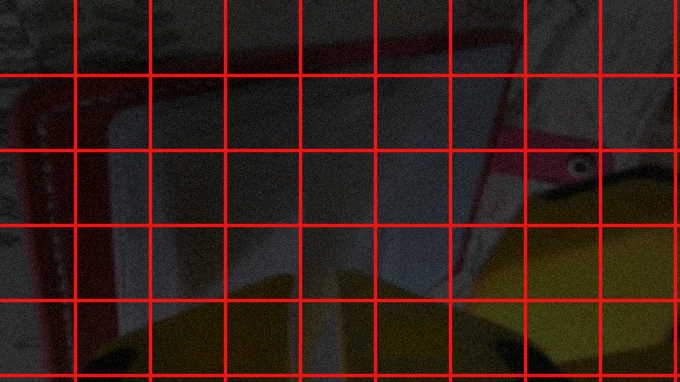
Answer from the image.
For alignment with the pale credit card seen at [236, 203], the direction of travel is left.
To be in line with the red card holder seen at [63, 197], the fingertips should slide 4 cm to the left.
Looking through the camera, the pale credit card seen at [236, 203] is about 9 cm away.
